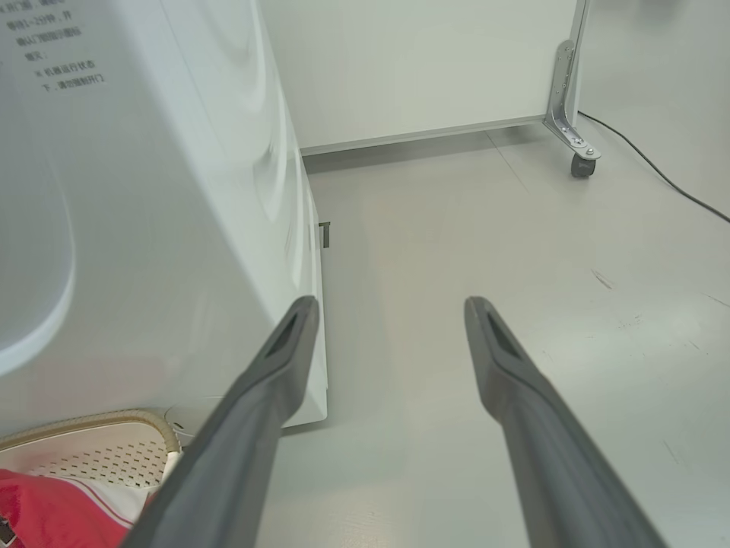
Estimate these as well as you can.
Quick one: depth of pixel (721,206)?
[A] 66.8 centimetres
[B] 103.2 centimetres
A
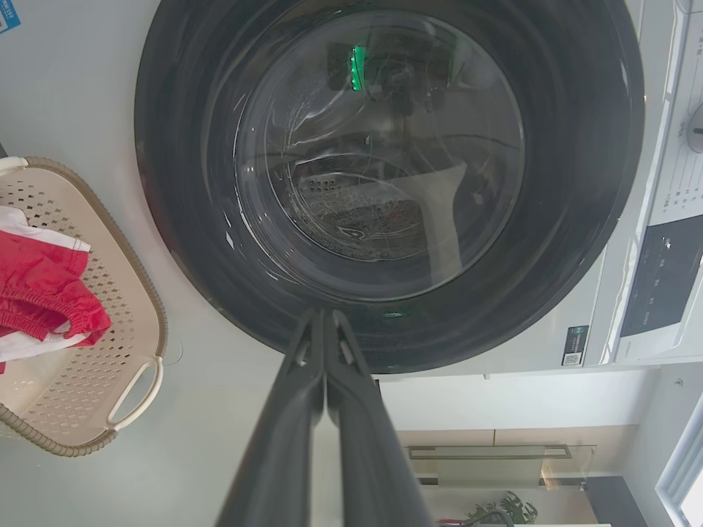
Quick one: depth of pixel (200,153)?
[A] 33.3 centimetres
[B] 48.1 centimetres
A
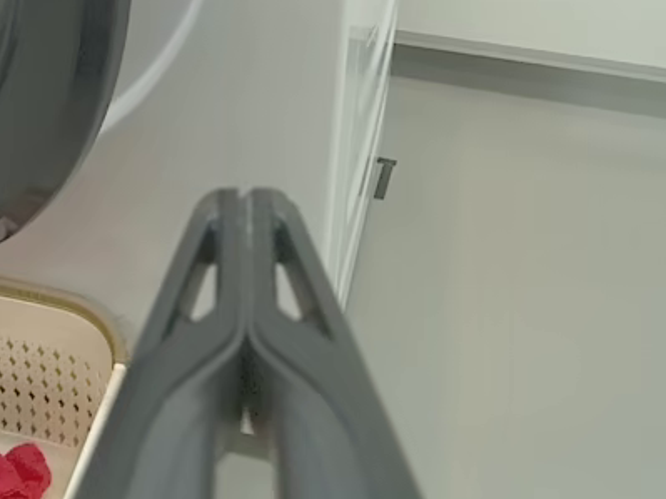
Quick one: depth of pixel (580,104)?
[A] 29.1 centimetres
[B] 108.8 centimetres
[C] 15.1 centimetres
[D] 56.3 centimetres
B
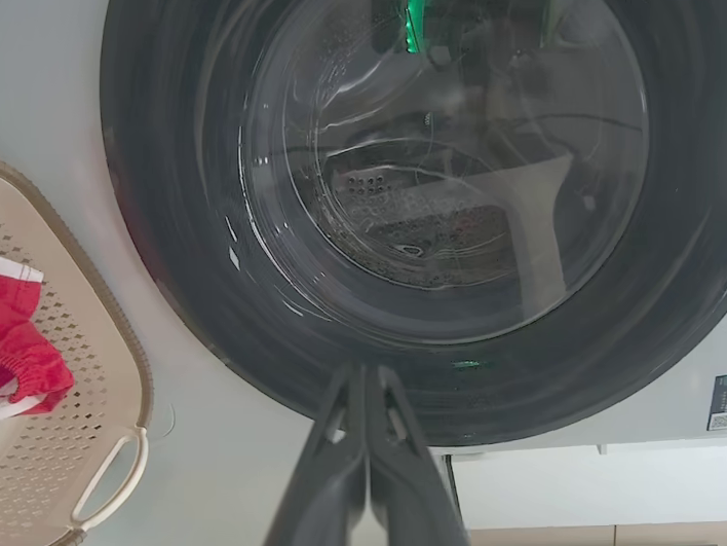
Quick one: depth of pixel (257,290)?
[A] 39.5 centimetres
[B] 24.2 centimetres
A
